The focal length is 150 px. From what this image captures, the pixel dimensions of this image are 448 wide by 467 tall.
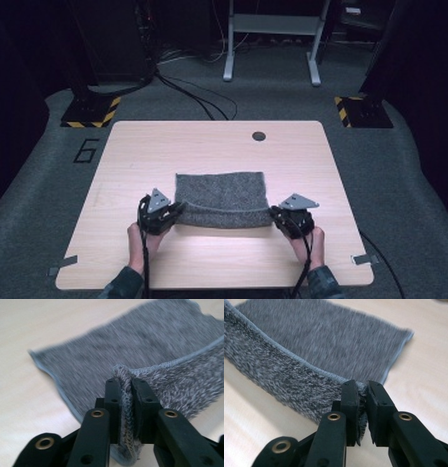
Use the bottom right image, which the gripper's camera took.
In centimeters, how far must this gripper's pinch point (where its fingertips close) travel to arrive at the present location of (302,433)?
7.7

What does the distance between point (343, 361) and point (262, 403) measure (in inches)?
4.24

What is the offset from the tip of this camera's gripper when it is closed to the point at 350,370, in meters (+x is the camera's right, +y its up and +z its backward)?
(0.002, 0.022, -0.082)

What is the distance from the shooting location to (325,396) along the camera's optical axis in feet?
0.421

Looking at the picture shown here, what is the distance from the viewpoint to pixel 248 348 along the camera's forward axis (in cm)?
18.7

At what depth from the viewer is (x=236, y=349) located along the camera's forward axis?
186mm

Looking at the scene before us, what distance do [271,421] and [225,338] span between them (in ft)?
0.383

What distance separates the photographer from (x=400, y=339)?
22.4 cm

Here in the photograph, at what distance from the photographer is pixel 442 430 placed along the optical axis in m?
0.152

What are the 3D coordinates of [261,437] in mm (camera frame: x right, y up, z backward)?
(-71, -53, -152)

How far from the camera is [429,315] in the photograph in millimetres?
269

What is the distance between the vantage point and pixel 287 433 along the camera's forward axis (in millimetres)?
153

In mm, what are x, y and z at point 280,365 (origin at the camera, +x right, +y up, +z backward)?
(-60, 20, -172)

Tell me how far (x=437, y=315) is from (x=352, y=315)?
16.3 centimetres

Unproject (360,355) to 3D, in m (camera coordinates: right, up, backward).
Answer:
(0.035, 0.038, -0.208)

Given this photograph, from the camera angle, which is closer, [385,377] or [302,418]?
[302,418]

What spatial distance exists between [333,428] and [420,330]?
25.4 centimetres

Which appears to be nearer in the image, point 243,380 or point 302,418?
point 302,418

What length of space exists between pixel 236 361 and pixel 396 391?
19.1 centimetres

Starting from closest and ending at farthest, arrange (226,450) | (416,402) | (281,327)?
(226,450) < (416,402) < (281,327)

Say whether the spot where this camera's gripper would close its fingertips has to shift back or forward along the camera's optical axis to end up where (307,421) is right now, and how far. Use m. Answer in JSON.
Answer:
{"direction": "forward", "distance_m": 0.048}

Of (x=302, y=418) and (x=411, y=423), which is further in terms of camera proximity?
(x=302, y=418)

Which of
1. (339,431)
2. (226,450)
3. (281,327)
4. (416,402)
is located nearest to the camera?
(339,431)

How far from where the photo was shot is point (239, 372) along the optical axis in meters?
0.196

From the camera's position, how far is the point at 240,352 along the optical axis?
0.185 meters

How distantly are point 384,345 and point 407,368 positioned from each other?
49 millimetres

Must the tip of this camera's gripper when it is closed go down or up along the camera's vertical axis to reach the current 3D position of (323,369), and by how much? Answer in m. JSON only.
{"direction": "up", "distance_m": 0.024}
